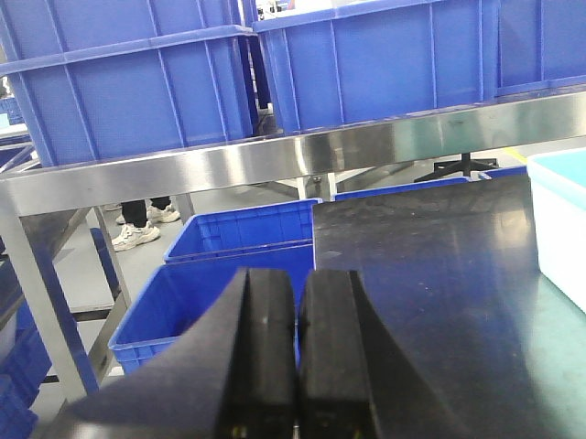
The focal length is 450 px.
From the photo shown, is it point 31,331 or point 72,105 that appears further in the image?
point 31,331

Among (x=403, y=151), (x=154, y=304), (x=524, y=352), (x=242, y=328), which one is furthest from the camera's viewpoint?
(x=154, y=304)

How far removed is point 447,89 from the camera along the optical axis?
643 mm

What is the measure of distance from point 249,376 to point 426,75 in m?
0.626

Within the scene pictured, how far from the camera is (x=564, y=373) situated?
28.5cm

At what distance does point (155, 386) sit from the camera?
0.067 metres

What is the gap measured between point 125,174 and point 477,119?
47.5 cm

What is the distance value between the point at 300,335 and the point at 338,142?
1.738 ft

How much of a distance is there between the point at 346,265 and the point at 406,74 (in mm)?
320

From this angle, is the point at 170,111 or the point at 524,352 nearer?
the point at 524,352

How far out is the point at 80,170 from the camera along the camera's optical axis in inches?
24.65

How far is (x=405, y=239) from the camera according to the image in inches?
19.54

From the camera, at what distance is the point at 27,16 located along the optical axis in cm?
60.3

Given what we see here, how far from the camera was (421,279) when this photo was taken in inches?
16.33

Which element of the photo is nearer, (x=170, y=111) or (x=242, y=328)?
(x=242, y=328)

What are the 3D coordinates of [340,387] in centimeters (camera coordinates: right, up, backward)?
(0.9, -3.1, -7.6)

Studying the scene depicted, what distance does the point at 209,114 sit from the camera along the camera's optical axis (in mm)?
644

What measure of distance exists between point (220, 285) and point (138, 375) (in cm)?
107.0

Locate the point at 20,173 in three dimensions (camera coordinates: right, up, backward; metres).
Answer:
(-0.373, 0.039, -0.647)

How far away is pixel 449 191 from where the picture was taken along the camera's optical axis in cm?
60.8

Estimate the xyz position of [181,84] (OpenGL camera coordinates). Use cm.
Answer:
(-14.1, 16.2, -63.0)

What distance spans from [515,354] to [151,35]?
558 millimetres

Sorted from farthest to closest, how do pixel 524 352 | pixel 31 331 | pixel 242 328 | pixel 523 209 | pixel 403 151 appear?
pixel 31 331, pixel 403 151, pixel 523 209, pixel 524 352, pixel 242 328
